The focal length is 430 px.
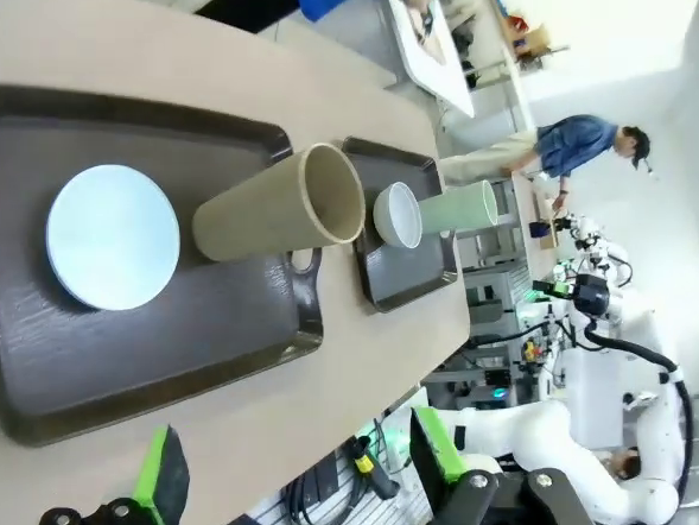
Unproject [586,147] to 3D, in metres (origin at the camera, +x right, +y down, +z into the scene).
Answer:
(1.412, -0.685, 2.238)

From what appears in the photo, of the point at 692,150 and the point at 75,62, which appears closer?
the point at 75,62

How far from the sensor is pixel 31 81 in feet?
0.943

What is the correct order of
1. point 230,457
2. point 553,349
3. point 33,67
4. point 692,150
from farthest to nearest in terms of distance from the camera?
point 692,150 → point 553,349 → point 230,457 → point 33,67

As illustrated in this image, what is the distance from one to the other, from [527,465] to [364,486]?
0.340 m

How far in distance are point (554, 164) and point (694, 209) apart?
2.660m

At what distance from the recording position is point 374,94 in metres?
0.832

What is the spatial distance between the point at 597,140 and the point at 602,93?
133.4 cm

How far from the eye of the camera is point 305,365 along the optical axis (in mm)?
538

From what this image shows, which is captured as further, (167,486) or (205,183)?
(205,183)

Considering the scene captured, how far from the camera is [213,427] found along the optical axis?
40.5cm

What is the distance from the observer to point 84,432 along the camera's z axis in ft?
0.880

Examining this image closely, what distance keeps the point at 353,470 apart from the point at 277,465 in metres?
0.399

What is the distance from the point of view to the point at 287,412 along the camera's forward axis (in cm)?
49.8

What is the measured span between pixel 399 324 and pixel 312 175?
0.425 m

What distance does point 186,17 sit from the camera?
17.78 inches

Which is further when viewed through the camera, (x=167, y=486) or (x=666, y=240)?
(x=666, y=240)

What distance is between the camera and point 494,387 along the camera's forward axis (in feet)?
9.703

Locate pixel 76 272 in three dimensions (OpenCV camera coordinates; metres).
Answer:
(-0.199, 0.006, 0.272)

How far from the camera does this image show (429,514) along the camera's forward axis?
105.9 centimetres

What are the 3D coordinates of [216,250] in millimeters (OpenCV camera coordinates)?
(-131, -13, 411)

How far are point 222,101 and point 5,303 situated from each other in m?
0.343

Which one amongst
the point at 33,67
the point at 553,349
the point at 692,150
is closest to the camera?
the point at 33,67
